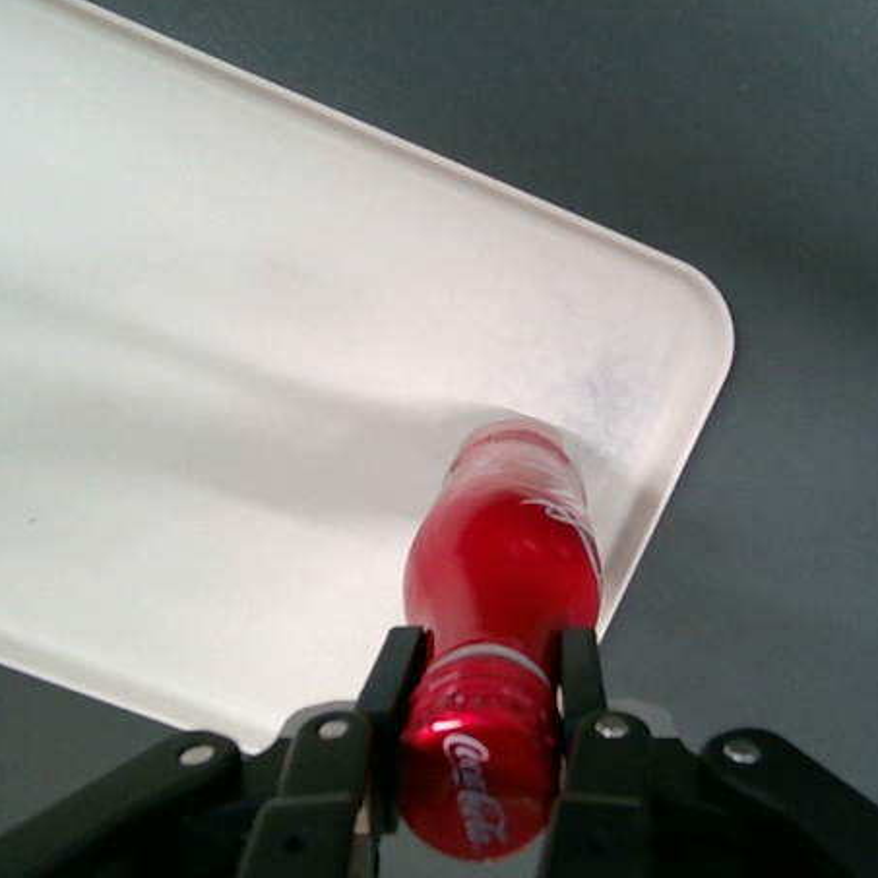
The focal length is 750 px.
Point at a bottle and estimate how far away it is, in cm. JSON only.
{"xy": [504, 566], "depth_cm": 16.5}
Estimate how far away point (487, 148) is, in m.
0.29
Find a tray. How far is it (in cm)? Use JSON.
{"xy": [212, 316], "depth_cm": 30.1}
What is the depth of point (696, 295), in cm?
30.2
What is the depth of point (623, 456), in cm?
31.4
